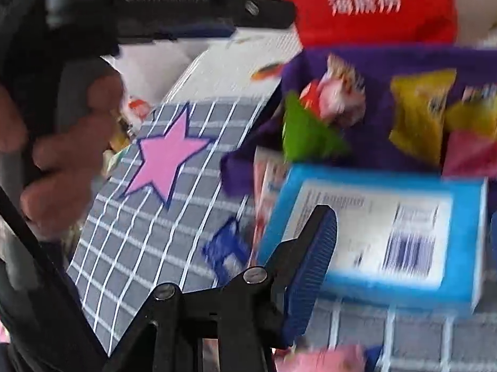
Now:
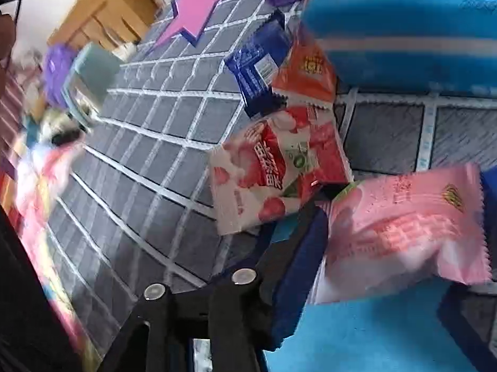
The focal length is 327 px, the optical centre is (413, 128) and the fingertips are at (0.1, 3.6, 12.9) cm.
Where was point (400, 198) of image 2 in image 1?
[319, 365]
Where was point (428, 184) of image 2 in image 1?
[334, 357]
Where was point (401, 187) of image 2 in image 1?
[320, 358]
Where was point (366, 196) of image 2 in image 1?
[301, 363]
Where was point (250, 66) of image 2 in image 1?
[220, 261]
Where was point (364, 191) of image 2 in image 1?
[300, 359]
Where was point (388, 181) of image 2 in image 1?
[313, 355]
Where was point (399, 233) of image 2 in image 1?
out of view
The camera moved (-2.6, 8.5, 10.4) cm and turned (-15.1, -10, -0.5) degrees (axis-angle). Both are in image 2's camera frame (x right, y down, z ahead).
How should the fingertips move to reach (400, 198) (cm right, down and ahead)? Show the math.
In image 1: (319, 365)
Lens distortion: too large to triangulate
Estimated depth ≈ 11.2 cm
Right of the camera = (x - centre x) × depth / focal length = (400 - 413) × 11.2 / 327 = -0.4 cm
Down from the camera = (y - centre y) × depth / focal length = (198 - 128) × 11.2 / 327 = 2.4 cm
From the fingertips = (right, down, depth) - fingertips = (-0.4, 2.4, 11.2) - (0.1, 3.6, 12.9) = (-0.5, -1.2, -1.7) cm
Between the fingers? maybe
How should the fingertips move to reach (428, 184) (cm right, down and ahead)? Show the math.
In image 1: (334, 357)
Lens distortion: too large to triangulate
Estimated depth ≈ 11.6 cm
Right of the camera = (x - centre x) × depth / focal length = (428 - 413) × 11.6 / 327 = 0.5 cm
Down from the camera = (y - centre y) × depth / focal length = (184 - 128) × 11.6 / 327 = 2.0 cm
From the fingertips = (right, down, depth) - fingertips = (0.5, 2.0, 11.6) - (0.1, 3.6, 12.9) = (0.4, -1.6, -1.3) cm
Between the fingers? no
